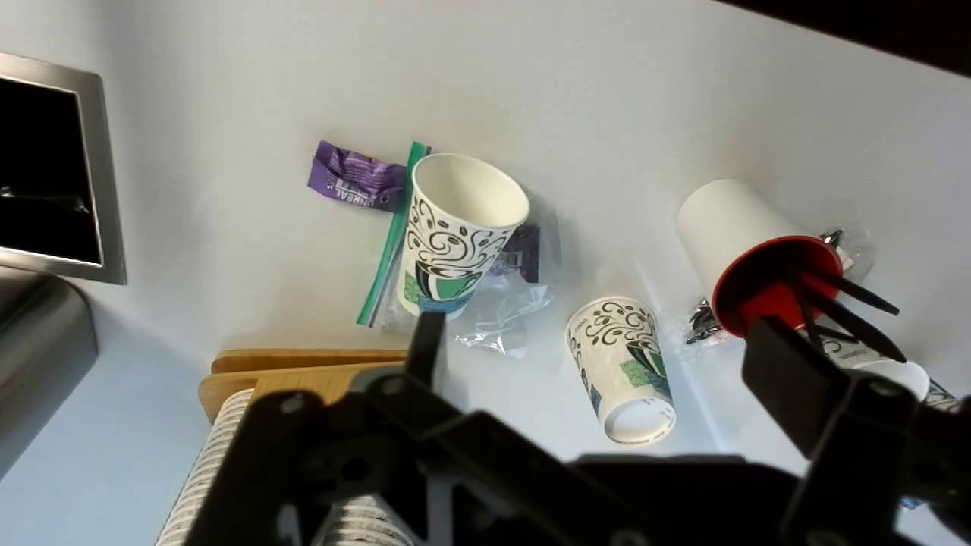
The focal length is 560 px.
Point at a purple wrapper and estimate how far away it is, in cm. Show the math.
Pixel: (362, 180)
Edge pixels: (312, 164), (402, 192)
Apparent size = √((402 - 312)² + (192 - 164)²) = 94 px
Physical size ≈ 7.1 cm
Distance from the camera = focal length × physical size / apparent size = 560 × 7.1 / 94 = 42.3 cm
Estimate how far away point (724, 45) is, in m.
0.393
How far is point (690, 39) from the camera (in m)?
0.390
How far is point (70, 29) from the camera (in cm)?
37.9
